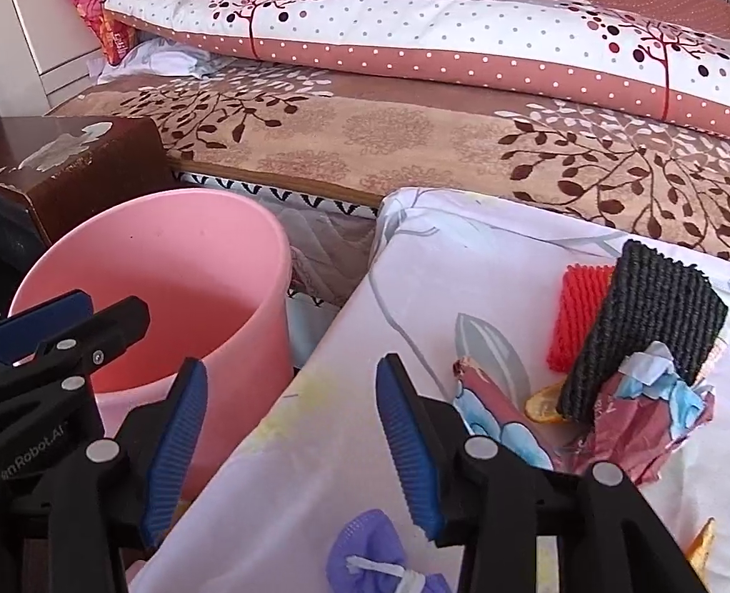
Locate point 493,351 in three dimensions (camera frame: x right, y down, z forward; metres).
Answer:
(0.081, 0.035, 0.268)

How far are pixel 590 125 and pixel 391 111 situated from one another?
9.68 inches

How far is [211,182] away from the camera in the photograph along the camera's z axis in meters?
0.50

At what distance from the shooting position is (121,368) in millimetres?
386

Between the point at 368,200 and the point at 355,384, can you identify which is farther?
the point at 368,200

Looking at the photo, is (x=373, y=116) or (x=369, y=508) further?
(x=373, y=116)

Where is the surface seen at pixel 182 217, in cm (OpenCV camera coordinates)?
(-16.3, -7.0, 36.6)

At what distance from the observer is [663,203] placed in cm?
34.6

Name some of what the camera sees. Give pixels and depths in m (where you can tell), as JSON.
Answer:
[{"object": "black foam net sleeve", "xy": [641, 323]}, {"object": "crumpled pink-and-blue wrapper", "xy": [647, 415], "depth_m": 0.164}]

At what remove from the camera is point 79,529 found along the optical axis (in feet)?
0.17

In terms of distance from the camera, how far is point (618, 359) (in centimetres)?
19.4

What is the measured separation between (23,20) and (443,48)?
85.0 cm

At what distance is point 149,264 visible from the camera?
38.2cm

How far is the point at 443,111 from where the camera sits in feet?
1.57

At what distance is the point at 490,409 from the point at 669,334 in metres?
0.10

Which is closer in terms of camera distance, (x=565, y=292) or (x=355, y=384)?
(x=355, y=384)

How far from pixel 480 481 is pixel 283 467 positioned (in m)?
0.16

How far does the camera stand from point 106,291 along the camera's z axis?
13.99 inches
